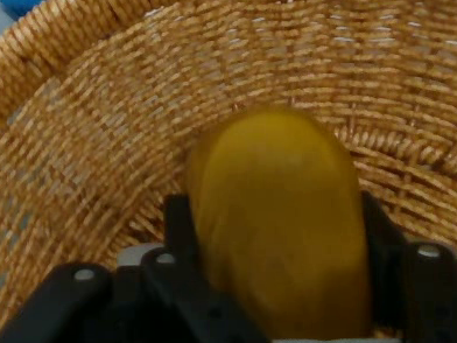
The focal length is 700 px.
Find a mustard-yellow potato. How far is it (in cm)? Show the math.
Pixel: (274, 193)
Opposite edges: (198, 237), (362, 216)
Apparent size = sqrt((362 - 198)^2 + (237 - 216)^2) = 165 px
Physical size: about 3.8 cm
Depth = focal length * physical size / apparent size = 700 * 3.8 / 165 = 16.1 cm
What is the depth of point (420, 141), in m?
0.228
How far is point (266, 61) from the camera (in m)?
0.231
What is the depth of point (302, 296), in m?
0.152
